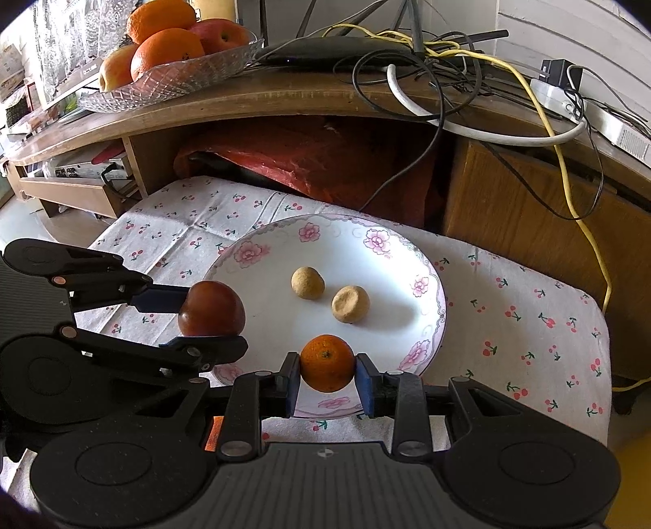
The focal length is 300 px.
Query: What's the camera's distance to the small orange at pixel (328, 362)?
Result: 5.5 inches.
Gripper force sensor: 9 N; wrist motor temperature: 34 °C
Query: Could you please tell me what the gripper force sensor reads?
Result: 9 N.
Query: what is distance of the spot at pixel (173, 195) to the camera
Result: 14.2 inches.
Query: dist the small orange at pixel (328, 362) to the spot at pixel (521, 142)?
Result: 7.9 inches.
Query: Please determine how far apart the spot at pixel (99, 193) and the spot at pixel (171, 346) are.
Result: 13.7 inches.
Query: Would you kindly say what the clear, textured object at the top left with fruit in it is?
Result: It is a clear glass bowl.
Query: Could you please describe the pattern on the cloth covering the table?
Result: The white cloth has a pattern of small red and pink flowers with green leaves.
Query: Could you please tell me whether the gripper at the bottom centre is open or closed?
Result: Partly open.
